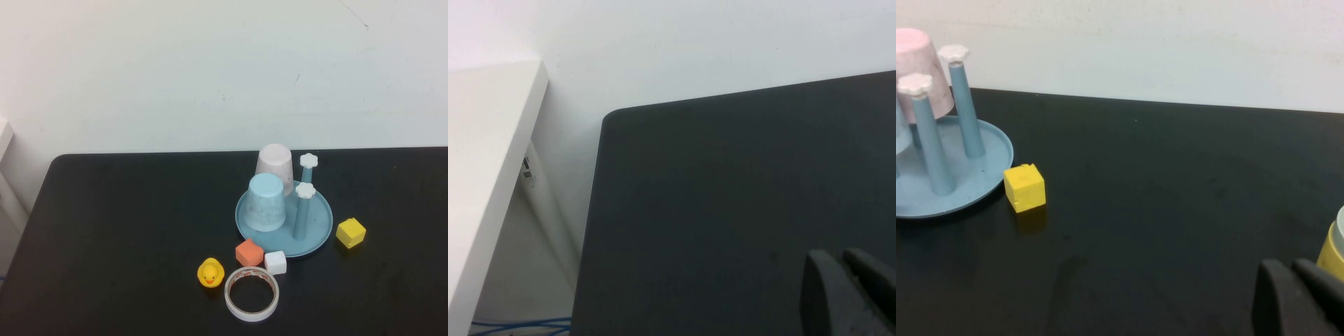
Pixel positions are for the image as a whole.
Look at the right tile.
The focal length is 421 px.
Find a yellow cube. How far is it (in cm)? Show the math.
Position in the image: (1024, 186)
Edges: (1018, 166), (1032, 208)
Apparent size = √((1032 − 1018)² + (208 − 166)²) = 44 px
Actual size ≈ 4.8 cm
Distance = focal length × actual size ÷ apparent size = 421 × 4.8 ÷ 44 = 45.9 cm
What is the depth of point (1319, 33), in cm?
59.4
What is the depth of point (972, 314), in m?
0.36
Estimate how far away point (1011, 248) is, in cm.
41.1
